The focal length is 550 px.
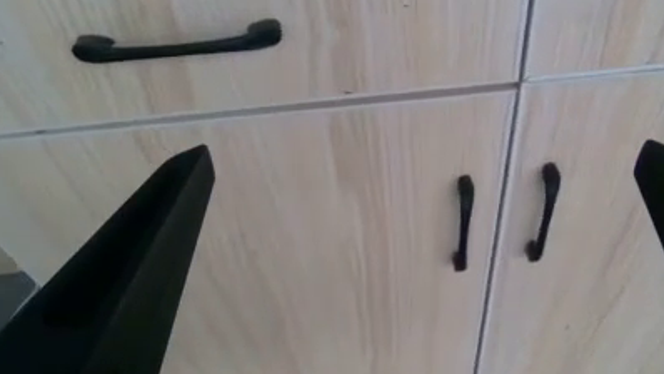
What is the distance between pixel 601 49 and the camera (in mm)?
344

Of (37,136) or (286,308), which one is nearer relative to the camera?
(37,136)

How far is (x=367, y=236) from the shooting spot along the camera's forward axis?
1.578 feet

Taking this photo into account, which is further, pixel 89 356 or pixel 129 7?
pixel 129 7

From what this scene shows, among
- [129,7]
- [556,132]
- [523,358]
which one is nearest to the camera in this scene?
[129,7]

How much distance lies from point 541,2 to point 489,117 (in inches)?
3.63

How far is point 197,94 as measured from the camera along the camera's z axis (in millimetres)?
357

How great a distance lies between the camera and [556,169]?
16.63 inches

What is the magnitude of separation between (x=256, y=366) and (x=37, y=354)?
2.144ft

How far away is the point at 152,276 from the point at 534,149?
0.370m

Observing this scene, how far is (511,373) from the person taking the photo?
0.753 m

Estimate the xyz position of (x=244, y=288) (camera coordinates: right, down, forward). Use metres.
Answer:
(-0.083, 0.099, 0.543)

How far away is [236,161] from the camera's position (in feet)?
1.328

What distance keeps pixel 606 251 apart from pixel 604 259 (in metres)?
0.018

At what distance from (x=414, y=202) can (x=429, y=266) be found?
102mm

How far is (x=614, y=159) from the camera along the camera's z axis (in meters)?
0.425

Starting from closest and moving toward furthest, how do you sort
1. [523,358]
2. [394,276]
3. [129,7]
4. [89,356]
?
1. [89,356]
2. [129,7]
3. [394,276]
4. [523,358]

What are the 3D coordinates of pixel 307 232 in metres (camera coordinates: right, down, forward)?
(-0.019, 0.040, 0.475)

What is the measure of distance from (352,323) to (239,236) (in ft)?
0.657

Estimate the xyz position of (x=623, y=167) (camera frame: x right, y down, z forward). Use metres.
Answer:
(0.247, -0.016, 0.434)

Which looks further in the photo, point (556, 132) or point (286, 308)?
point (286, 308)

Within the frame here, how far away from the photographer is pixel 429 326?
0.625 meters

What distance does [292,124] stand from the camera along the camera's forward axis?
0.380m
